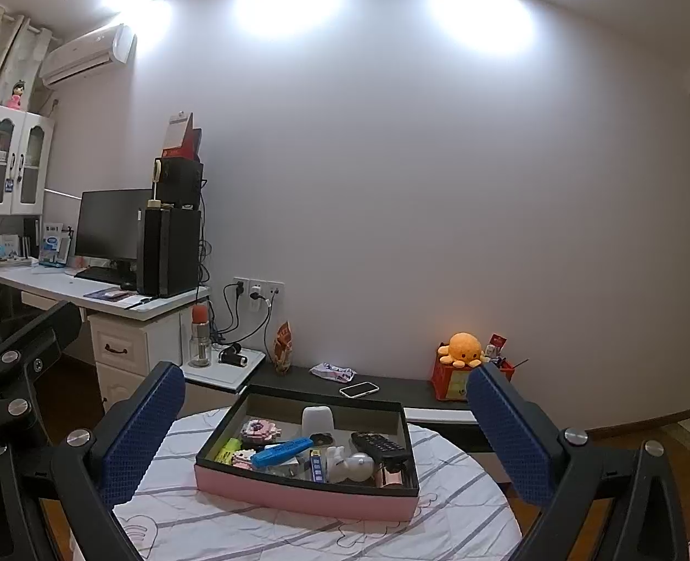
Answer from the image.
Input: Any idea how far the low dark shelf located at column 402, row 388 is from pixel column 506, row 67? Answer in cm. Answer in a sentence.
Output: The segment joining the low dark shelf located at column 402, row 388 and pixel column 506, row 67 has a length of 163 cm.
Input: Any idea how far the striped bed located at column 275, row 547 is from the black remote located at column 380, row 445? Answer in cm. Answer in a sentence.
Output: The segment joining the striped bed located at column 275, row 547 and the black remote located at column 380, row 445 has a length of 21 cm.
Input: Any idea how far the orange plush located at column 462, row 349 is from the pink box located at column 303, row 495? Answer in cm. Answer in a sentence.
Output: The segment joining the orange plush located at column 462, row 349 and the pink box located at column 303, row 495 has a length of 109 cm.
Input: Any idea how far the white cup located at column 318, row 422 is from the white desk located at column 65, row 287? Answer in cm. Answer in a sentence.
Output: The segment joining the white cup located at column 318, row 422 and the white desk located at column 65, row 287 has a length of 138 cm.
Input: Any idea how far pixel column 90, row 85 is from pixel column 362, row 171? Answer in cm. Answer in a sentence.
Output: The segment joining pixel column 90, row 85 and pixel column 362, row 171 has a length of 191 cm.
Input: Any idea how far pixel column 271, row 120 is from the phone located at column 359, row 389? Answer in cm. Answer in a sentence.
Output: The segment joining pixel column 271, row 120 and the phone located at column 359, row 389 has a length of 127 cm.
